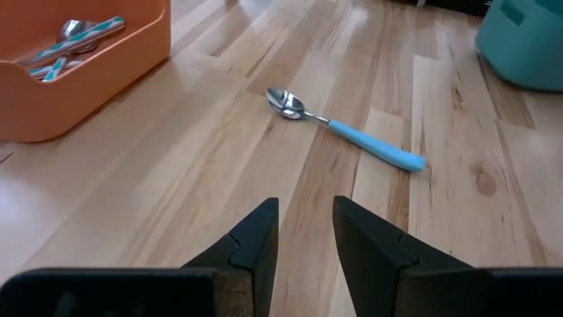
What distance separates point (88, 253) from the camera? 17.2 cm.
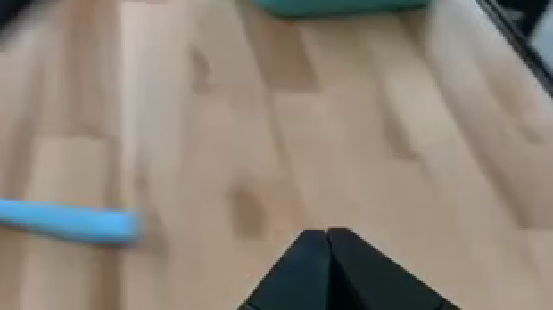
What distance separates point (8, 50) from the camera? 36.3 cm.
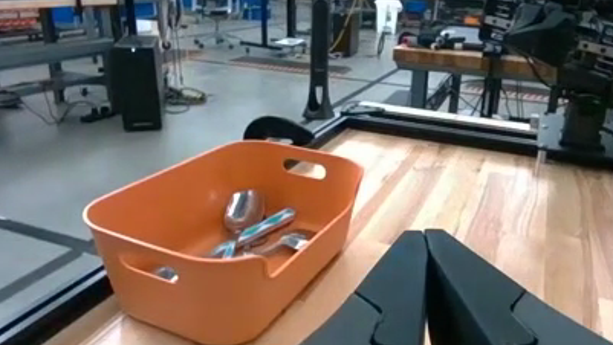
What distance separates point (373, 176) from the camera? 63.4 cm.
